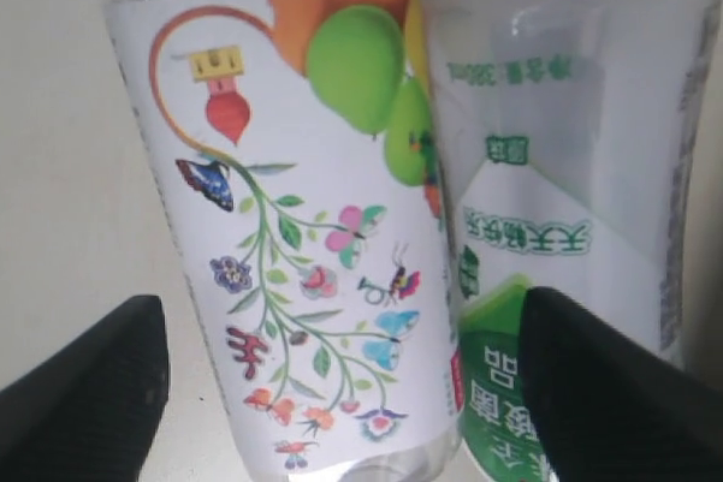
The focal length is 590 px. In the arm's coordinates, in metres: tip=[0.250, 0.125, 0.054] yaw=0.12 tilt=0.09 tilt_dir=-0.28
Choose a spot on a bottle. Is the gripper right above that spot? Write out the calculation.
Bottle: at (264, 22)
Going straight down, the gripper lands at: (342, 325)
Error right in the image ≈ -0.015 m
Error up in the image ≈ 0.062 m
Image right, in the arm's axes = (cos(yaw), sin(yaw)) = (cos(0.12), sin(0.12)) = (0.993, 0.120)
Image up, in the arm's axes = (-sin(yaw), cos(yaw)) = (-0.120, 0.993)
Move = error right × image right + error up × image up = -0.015 × (0.993, 0.120) + 0.062 × (-0.120, 0.993) = (-0.022, 0.060) m
New position = tip + move = (0.250, 0.125) + (-0.022, 0.060) = (0.228, 0.185) m
Distance to move = √((-0.022)² + 0.060²) = 0.064 m
Lined up (within 0.02 m)? 0.064 ≥ 0.02, so no
